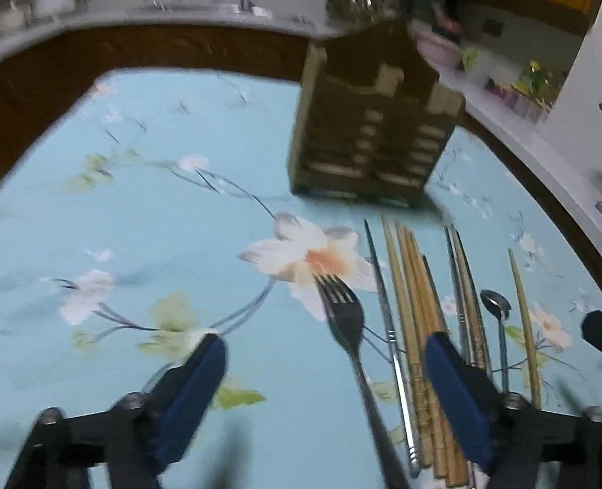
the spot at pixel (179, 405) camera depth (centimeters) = 7.4
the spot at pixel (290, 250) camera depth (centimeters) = 25.5
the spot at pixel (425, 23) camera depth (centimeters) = 140.8
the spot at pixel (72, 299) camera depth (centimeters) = 17.6
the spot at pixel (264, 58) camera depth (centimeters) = 112.0
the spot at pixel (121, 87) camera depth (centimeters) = 43.8
